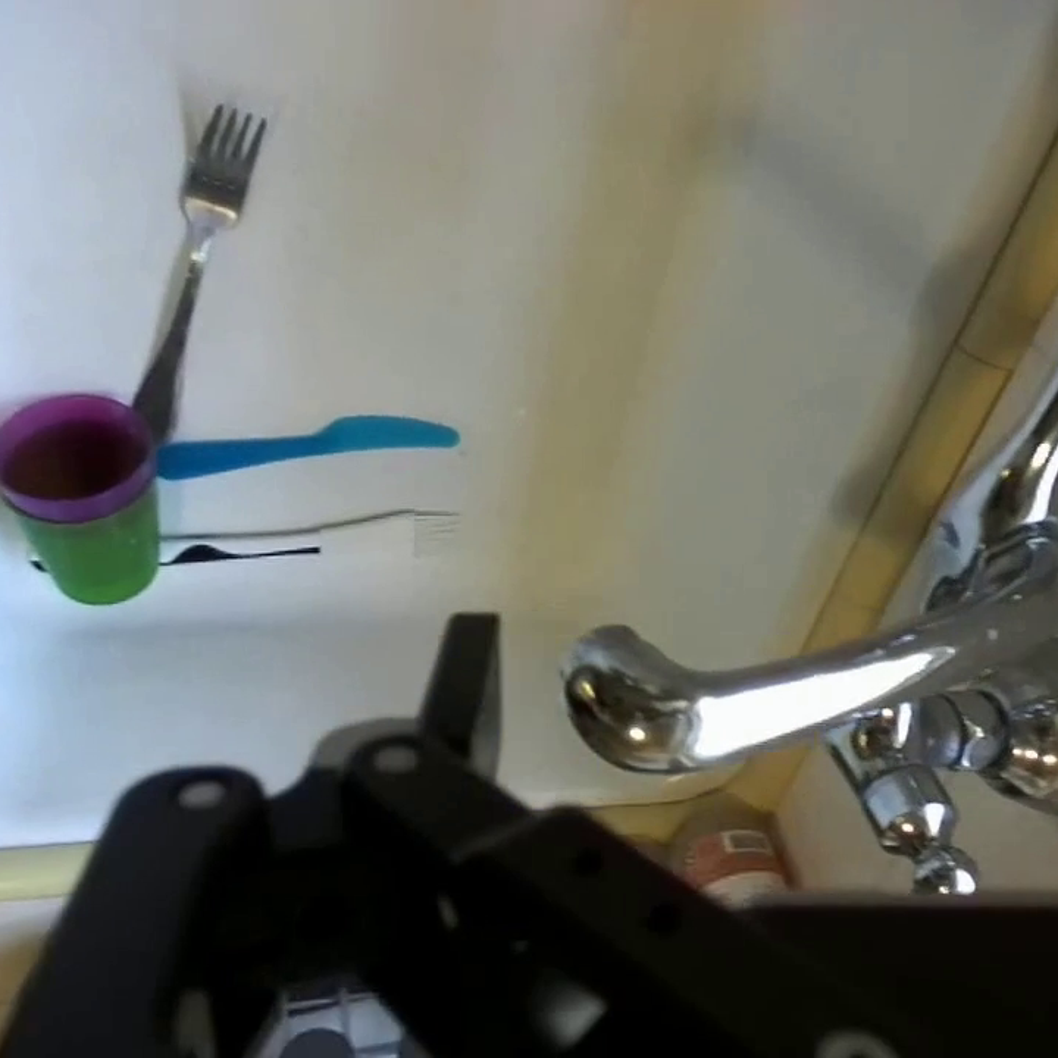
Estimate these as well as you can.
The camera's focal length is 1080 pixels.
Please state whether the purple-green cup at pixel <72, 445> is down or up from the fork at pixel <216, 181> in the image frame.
down
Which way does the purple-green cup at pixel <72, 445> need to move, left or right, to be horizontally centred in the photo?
right
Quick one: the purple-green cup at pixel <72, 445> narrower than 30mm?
Nope.
